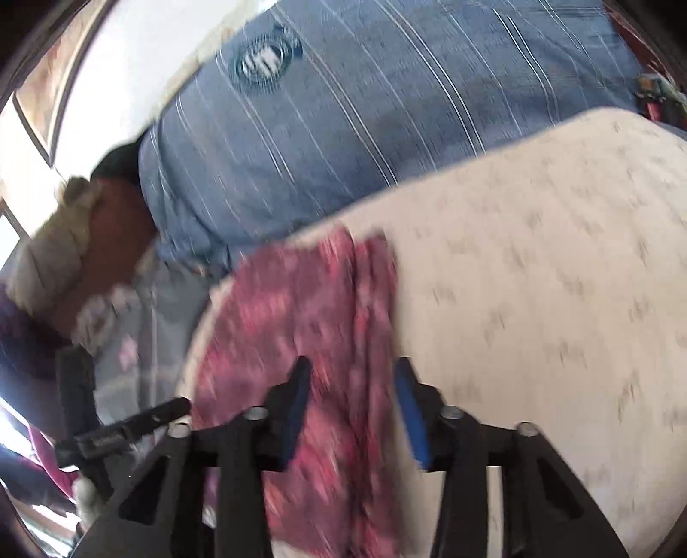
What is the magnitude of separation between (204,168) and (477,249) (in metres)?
0.50

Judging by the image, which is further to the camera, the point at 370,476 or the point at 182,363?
the point at 182,363

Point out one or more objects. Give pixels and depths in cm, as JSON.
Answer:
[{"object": "garment", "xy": [300, 309], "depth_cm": 22.1}]

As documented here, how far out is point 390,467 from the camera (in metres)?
0.14

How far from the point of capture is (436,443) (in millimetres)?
67

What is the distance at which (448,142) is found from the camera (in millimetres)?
316

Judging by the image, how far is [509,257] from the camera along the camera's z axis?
17.4 cm

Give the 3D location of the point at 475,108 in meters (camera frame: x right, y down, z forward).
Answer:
(0.185, -0.261, 0.277)

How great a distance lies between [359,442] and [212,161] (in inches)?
20.24

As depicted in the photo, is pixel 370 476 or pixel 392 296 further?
pixel 392 296

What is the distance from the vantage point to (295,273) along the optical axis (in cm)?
25.2

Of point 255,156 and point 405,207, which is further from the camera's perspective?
point 255,156

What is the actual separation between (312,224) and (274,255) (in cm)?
17.3

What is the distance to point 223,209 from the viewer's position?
46.4cm

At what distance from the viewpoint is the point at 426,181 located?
0.29 meters

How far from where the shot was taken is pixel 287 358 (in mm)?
197

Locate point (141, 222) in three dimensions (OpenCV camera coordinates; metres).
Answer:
(-0.596, -0.200, 0.579)

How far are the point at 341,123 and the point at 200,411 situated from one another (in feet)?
1.37
